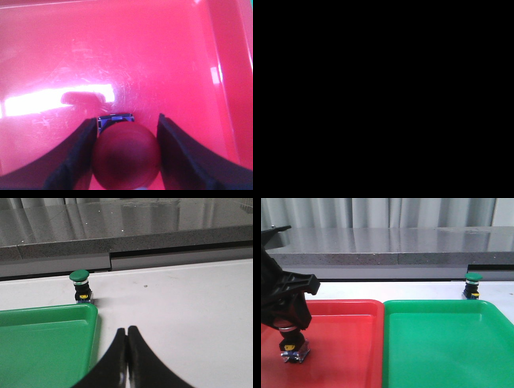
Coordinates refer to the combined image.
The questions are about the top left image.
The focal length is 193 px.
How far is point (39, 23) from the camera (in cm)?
17.2
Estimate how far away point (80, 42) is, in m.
0.178
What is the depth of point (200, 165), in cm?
6.6
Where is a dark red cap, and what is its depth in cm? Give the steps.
Location: (126, 156)
Edges: (92, 155), (160, 155)
Size in the image = 160 − 92 = 68 px
True size ≈ 3.5 cm
Depth = focal length × true size ÷ size in the image = 193 × 3.5 ÷ 68 = 9.9 cm
